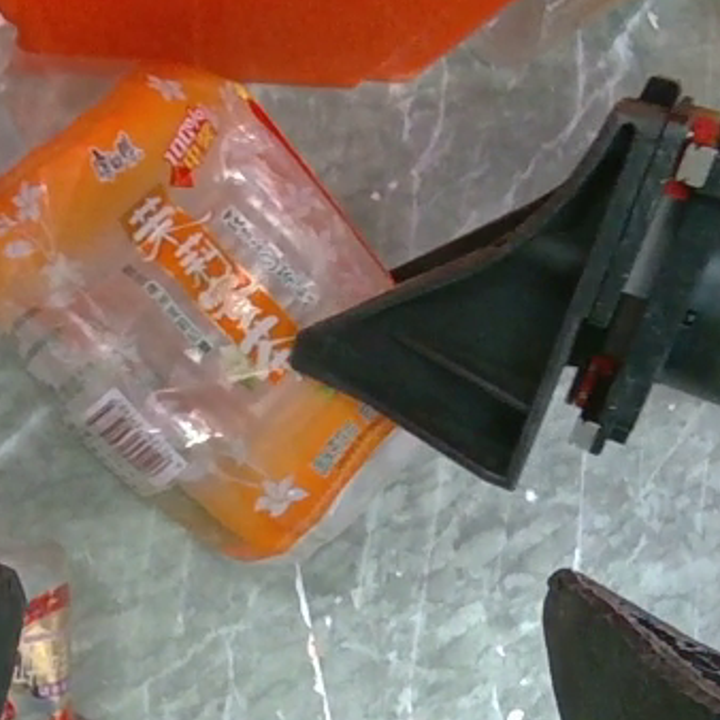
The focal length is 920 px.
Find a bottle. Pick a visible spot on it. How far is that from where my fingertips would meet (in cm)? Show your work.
Where the fingertips would meet: at (279, 585), depth ≈ 14.9 cm
Bottle: at (158, 237), depth ≈ 27.5 cm
Ahead = object depth − fingertip depth = 27.5 − 14.9 = 12.6 cm
Right of the fingertips ≈ -4.1 cm
Down from the fingertips ≈ -8.9 cm
Straight-line distance = √(ahead² + right² + down²) = √(12.6² + (-4.1)² + (-8.9)²) = 16.0 cm
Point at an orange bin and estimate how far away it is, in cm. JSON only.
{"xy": [277, 22], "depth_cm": 32.7}
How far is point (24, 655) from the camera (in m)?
0.26
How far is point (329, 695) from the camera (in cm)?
35.2
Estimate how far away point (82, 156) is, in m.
0.26
